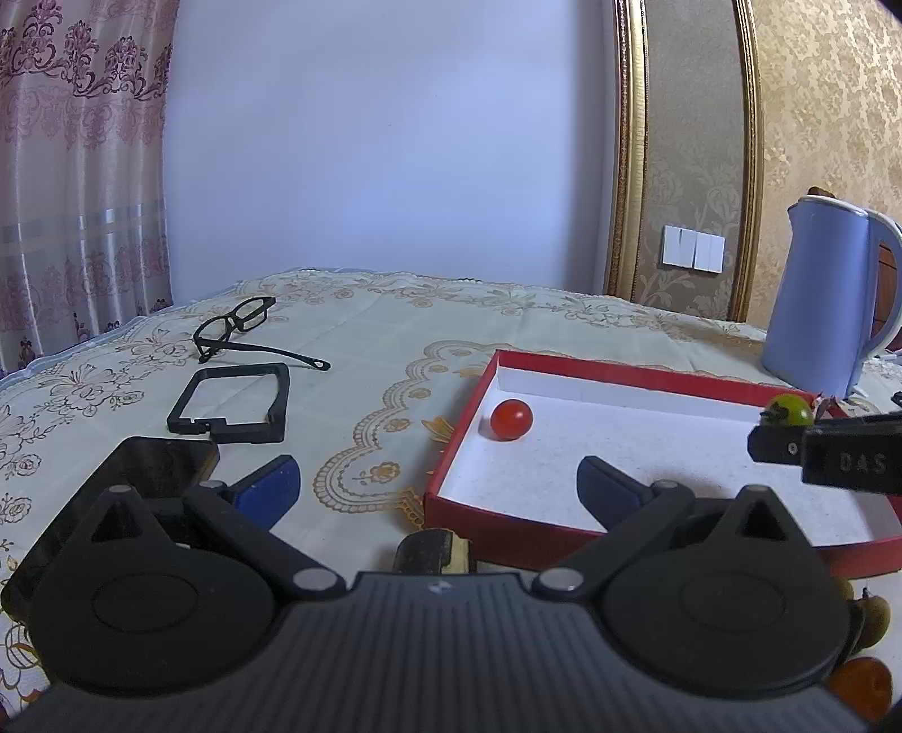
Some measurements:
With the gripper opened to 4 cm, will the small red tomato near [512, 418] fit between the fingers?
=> yes
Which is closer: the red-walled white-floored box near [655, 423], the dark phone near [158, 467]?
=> Looks like the dark phone.
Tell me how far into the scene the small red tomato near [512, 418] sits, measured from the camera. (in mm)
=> Looks like 266 mm.
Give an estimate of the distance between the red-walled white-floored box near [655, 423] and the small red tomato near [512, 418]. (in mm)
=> Somewhere around 122 mm.
